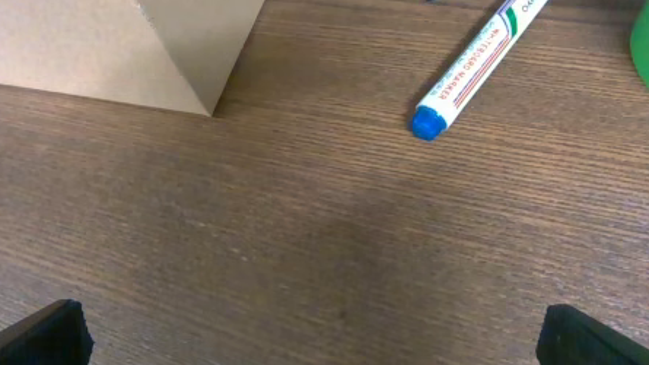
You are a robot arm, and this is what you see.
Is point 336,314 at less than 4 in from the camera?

no

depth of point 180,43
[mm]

194

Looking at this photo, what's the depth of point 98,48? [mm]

200

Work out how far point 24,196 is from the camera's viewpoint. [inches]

9.1

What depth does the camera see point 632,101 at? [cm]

19.6

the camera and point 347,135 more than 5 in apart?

yes

